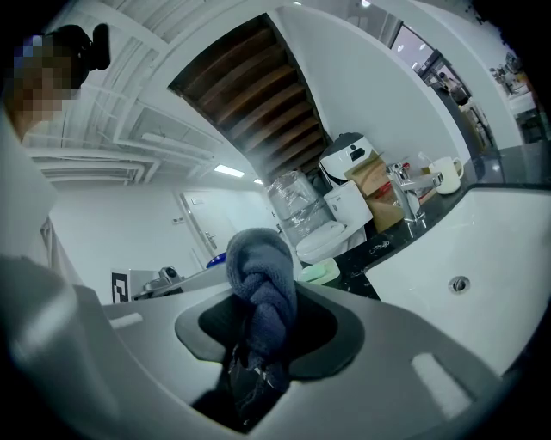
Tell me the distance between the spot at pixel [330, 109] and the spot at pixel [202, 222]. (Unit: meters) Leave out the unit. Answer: 2.617
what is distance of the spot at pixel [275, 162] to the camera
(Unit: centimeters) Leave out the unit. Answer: 211.1
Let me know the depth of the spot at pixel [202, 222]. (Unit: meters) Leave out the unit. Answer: 2.140
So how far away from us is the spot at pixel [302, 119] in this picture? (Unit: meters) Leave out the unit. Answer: 1.634
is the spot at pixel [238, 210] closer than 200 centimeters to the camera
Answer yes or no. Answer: no
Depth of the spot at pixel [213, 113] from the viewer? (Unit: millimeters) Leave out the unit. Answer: 1252
